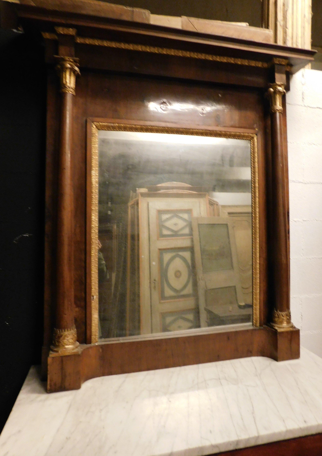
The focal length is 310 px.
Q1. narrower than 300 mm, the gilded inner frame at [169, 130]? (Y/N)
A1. N

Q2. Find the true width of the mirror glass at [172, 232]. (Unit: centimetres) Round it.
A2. I'd put it at 65 cm.

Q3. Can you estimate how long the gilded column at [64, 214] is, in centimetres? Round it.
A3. That's around 112 cm.

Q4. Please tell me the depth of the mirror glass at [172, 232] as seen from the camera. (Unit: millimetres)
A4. It's 1348 mm away.

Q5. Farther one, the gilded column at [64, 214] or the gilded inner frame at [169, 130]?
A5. The gilded inner frame.

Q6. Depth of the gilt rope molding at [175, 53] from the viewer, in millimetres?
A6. Its depth is about 1282 mm.

